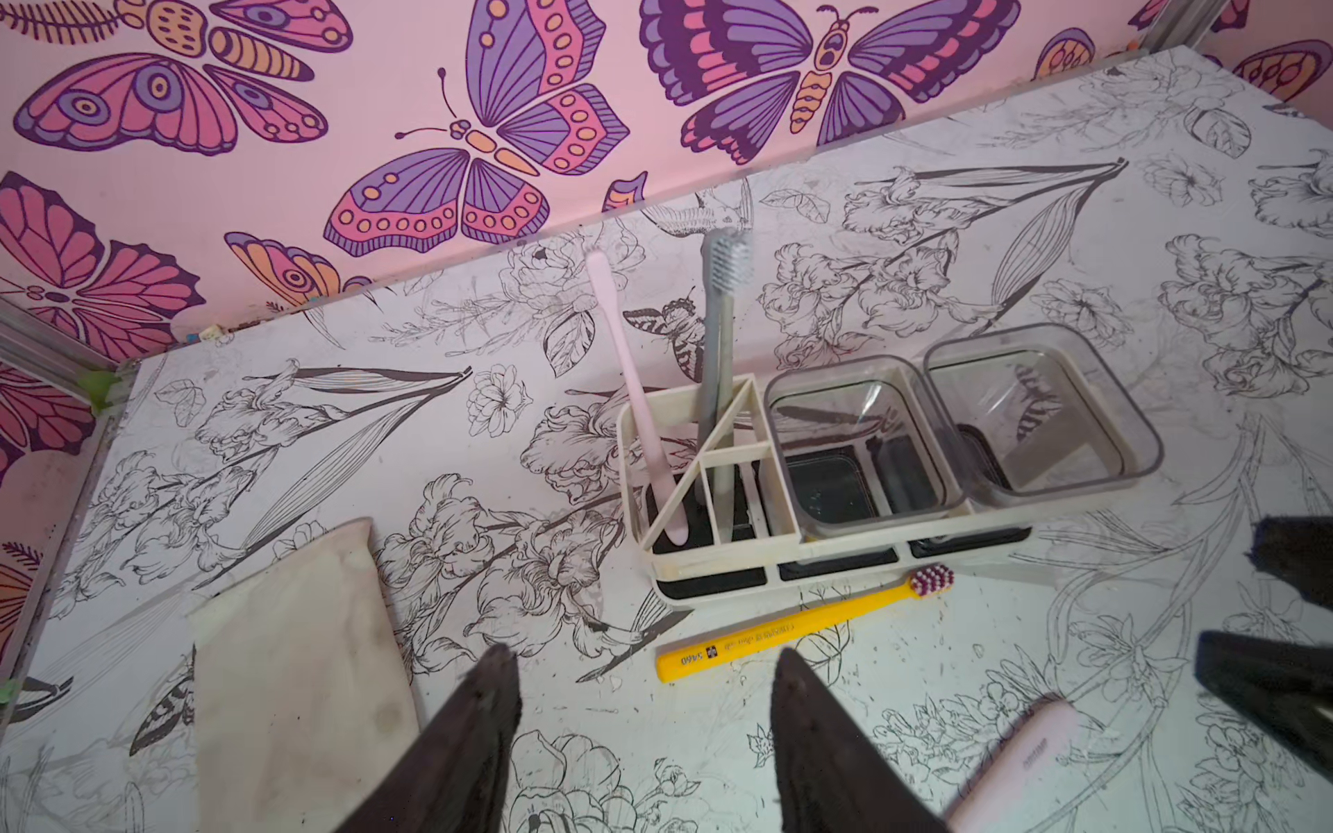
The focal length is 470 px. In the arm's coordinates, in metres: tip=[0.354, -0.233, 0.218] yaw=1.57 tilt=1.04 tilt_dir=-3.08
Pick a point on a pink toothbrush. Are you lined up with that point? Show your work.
Pink toothbrush: pixel (650, 452)
Going straight down, the gripper lands at: (684, 706)
Error right in the picture ≈ -0.008 m
Error up in the picture ≈ 0.095 m
Picture right, in the arm's axes = (cos(yaw), sin(yaw)) = (cos(1.57), sin(1.57)) = (0.001, 1.000)
Picture up, in the arm's axes = (-sin(yaw), cos(yaw)) = (-1.000, 0.001)
Move = error right × picture right + error up × picture up = -0.008 × (0.001, 1.000) + 0.095 × (-1.000, 0.001) = (-0.095, -0.008) m
Target = tip + move = (0.354, -0.233) + (-0.095, -0.008) = (0.259, -0.241) m
Distance to move = √((-0.095)² + (-0.008)²) = 0.095 m
Lined up (within 0.02 m)? 0.095 ≥ 0.02, so no
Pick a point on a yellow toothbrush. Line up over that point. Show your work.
Yellow toothbrush: pixel (932, 579)
Going straight down, the gripper lands at: (684, 706)
Error right in the picture ≈ 0.145 m
Error up in the picture ≈ 0.055 m
Picture right, in the arm's axes = (cos(yaw), sin(yaw)) = (cos(1.57), sin(1.57)) = (0.001, 1.000)
Picture up, in the arm's axes = (-sin(yaw), cos(yaw)) = (-1.000, 0.001)
Move = error right × picture right + error up × picture up = 0.145 × (0.001, 1.000) + 0.055 × (-1.000, 0.001) = (-0.055, 0.145) m
Target = tip + move = (0.354, -0.233) + (-0.055, 0.145) = (0.299, -0.088) m
Distance to move = √((-0.055)² + 0.145²) = 0.155 m
Lined up before the move (within 0.02 m)? 0.155 ≥ 0.02, so no
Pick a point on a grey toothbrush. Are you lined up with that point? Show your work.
Grey toothbrush: pixel (729, 267)
Going straight down, the gripper lands at: (684, 706)
Error right in the picture ≈ 0.031 m
Error up in the picture ≈ 0.130 m
Picture right, in the arm's axes = (cos(yaw), sin(yaw)) = (cos(1.57), sin(1.57)) = (0.001, 1.000)
Picture up, in the arm's axes = (-sin(yaw), cos(yaw)) = (-1.000, 0.001)
Move = error right × picture right + error up × picture up = 0.031 × (0.001, 1.000) + 0.130 × (-1.000, 0.001) = (-0.130, 0.031) m
Target = tip + move = (0.354, -0.233) + (-0.130, 0.031) = (0.224, -0.202) m
Distance to move = √((-0.130)² + 0.031²) = 0.134 m
Lined up (within 0.02 m)? 0.134 ≥ 0.02, so no
